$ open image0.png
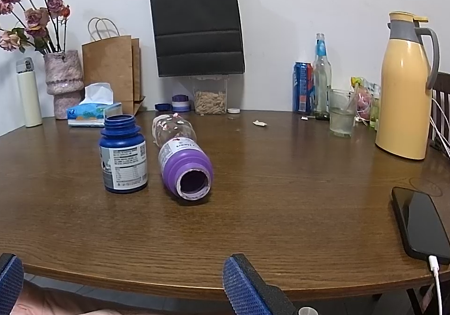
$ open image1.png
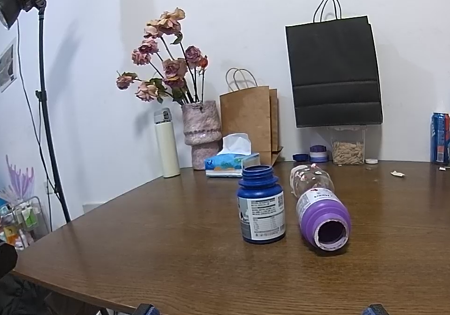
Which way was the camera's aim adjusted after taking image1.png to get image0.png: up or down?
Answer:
down
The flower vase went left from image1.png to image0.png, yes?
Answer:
yes
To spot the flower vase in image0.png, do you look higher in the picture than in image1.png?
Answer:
yes
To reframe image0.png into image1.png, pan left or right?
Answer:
left
